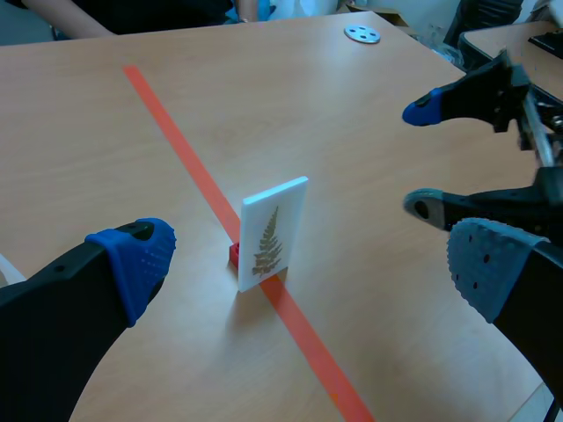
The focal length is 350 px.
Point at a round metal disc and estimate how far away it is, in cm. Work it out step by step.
Position in the image: (364, 34)
Edge pixels: (345, 29), (379, 38)
Span in the image = sqrt((379 - 345)**2 + (38 - 29)**2) = 35 px
Actual span ~ 6.6 cm
Distance from the camera = focal length * actual span / span in the image = 350 * 6.6 / 35 = 66.0 cm
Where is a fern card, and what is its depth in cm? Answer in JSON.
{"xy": [270, 214], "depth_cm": 24.6}
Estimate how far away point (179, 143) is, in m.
0.398
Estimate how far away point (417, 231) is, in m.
0.378
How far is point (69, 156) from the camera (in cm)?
36.2
